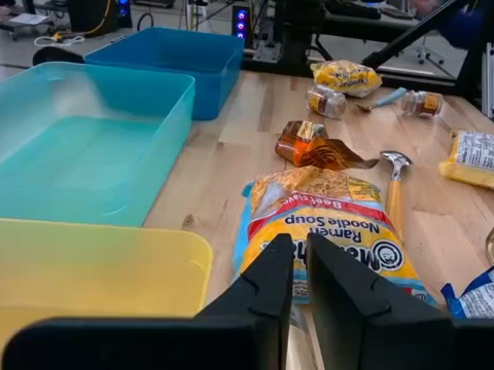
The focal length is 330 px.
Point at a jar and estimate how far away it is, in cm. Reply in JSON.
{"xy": [325, 101], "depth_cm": 51.1}
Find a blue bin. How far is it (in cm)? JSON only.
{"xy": [202, 56], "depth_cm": 65.2}
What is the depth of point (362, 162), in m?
0.368
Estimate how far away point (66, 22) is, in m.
4.270
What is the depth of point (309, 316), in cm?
22.5
